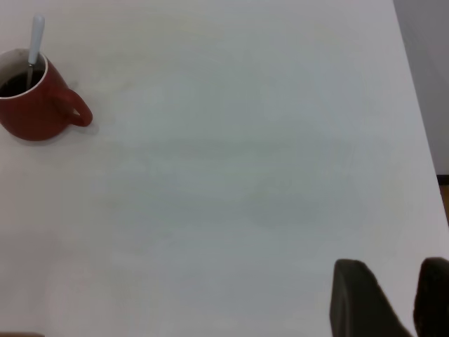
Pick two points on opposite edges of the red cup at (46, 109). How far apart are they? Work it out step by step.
Actual size ≈ 10.8 cm
Edge pixels: (46, 57), (46, 139)
Apparent size = 139 - 57 = 82 px
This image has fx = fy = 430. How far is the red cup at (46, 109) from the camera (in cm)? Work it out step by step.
Depth = focal length · actual size / apparent size = 430 · 10.8 / 82 = 56.6 cm
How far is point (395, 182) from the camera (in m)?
0.53
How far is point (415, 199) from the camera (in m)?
0.52
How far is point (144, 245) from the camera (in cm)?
49.4
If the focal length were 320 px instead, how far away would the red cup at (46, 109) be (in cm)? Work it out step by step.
Depth = focal length · actual size / apparent size = 320 · 10.8 / 82 = 42.1 cm
